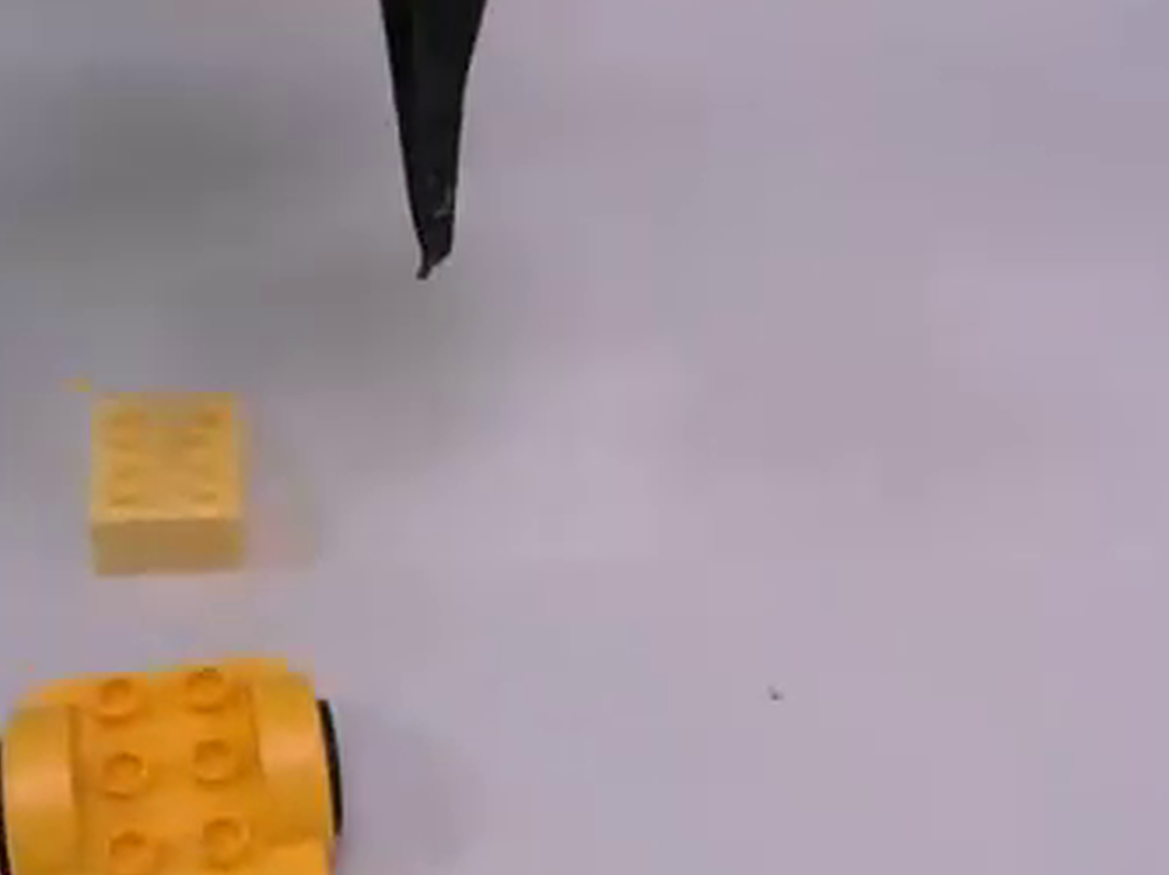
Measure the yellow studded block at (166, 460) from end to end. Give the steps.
True span ~ 3.9 cm
Edges: (166, 397), (166, 568)
Span in pixels = 568 - 397 = 171 px
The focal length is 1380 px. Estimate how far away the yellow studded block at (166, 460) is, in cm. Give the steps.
Depth = focal length * true span / span in pixels = 1380 * 3.9 / 171 = 31.5 cm
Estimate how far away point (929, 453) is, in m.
0.36
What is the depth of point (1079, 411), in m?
0.38
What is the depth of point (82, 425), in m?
0.33
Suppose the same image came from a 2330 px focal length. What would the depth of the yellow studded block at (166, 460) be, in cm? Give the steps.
Depth = focal length * true span / span in pixels = 2330 * 3.9 / 171 = 53.1 cm
